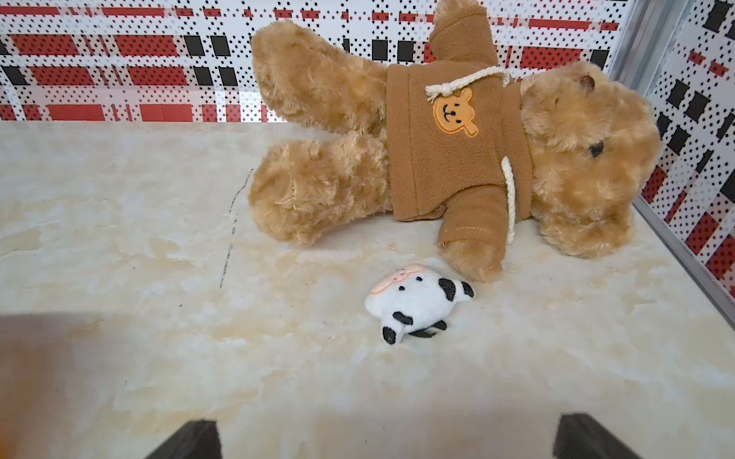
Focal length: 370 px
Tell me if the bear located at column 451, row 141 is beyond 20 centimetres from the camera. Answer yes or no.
Yes.

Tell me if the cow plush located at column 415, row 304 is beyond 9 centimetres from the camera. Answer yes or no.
Yes.

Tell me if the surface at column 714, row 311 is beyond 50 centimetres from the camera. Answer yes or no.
No.

